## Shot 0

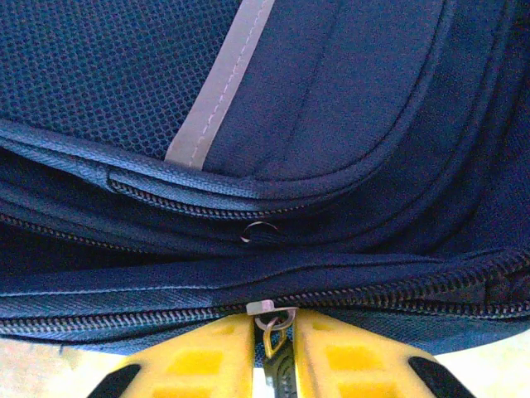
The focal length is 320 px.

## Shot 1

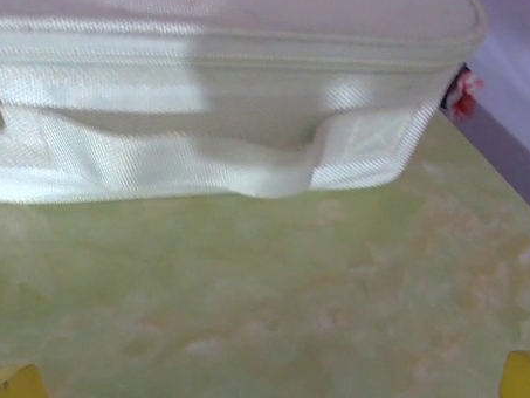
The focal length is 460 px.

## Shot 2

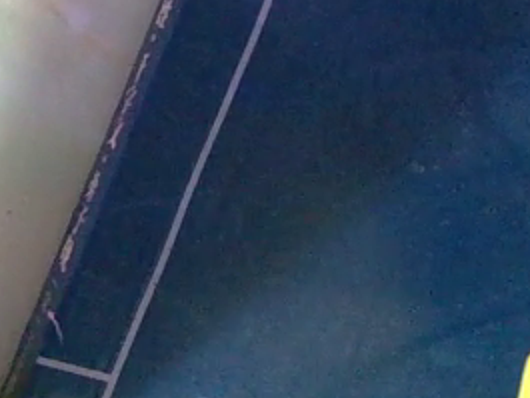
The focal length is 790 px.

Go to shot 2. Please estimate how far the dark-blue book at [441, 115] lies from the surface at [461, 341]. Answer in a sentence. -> The segment joining the dark-blue book at [441, 115] and the surface at [461, 341] has a length of 1.3 in.
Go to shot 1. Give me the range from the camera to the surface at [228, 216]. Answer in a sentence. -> The distance from the camera to the surface at [228, 216] comes out to 9.0 in.
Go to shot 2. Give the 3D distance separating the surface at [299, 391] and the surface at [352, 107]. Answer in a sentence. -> A straight line from the surface at [299, 391] to the surface at [352, 107] would be 1.5 in long.
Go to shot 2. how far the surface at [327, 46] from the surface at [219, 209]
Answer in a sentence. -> The segment joining the surface at [327, 46] and the surface at [219, 209] has a length of 0.9 in.
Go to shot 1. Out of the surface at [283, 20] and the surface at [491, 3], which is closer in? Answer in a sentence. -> Looking at the surface at [283, 20] and the surface at [491, 3], what sits nearer the lens is the surface at [283, 20].
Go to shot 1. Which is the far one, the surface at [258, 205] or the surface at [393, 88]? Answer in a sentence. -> Of the surface at [258, 205] and the surface at [393, 88], the more distant from the viewpoint is the surface at [258, 205].
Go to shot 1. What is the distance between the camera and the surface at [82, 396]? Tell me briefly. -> The scene depth at the surface at [82, 396] is 6.5 in.
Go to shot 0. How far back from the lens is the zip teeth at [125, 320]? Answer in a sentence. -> The estimated depth of the zip teeth at [125, 320] from the camera is 3.4 in.
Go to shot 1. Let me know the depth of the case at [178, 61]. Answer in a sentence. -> The camera is separated from the case at [178, 61] by 6.5 in.
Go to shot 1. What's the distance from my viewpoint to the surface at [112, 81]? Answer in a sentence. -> The picture puts the surface at [112, 81] at a depth of 6.5 in.
